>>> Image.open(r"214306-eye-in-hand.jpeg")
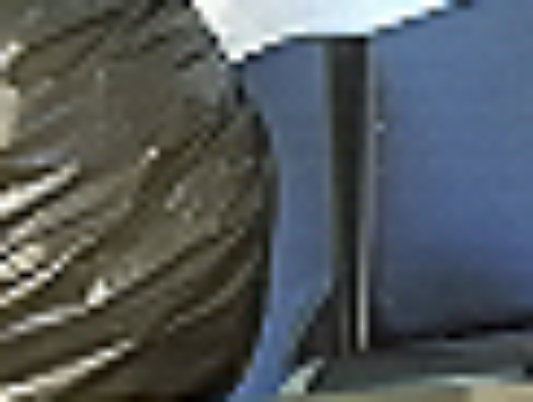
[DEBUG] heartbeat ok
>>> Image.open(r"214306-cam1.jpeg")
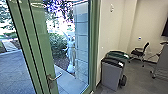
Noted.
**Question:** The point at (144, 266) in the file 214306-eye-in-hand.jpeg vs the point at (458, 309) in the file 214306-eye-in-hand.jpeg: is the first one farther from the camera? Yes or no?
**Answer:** No.

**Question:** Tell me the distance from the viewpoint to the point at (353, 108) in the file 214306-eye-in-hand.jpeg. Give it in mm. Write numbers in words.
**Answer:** Five hundred seventy-seven millimetres.

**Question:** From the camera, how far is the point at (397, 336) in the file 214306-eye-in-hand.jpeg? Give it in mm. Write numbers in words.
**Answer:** Five hundred ten millimetres.

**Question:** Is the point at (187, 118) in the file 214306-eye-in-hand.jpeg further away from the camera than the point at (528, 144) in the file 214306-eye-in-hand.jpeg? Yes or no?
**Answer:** No.

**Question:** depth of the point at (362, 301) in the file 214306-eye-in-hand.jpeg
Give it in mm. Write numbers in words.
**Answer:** Five hundred thirty-seven millimetres.

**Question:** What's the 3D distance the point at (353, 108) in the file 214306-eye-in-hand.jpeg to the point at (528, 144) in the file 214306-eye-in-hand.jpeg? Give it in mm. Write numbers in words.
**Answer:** One hundred forty-four millimetres.

